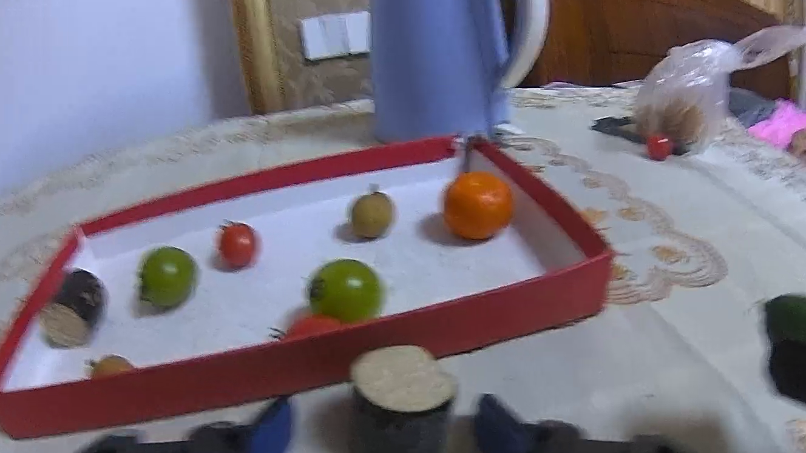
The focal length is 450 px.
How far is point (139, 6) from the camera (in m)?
0.717
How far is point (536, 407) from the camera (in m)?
0.168
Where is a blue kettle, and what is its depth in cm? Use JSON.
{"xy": [443, 62], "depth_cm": 37.7}
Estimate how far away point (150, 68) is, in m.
0.803
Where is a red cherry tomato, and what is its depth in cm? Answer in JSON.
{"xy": [238, 242], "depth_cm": 26.2}
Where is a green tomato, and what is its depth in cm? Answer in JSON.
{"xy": [345, 291], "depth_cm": 19.6}
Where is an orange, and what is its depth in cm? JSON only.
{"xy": [477, 210], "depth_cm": 25.6}
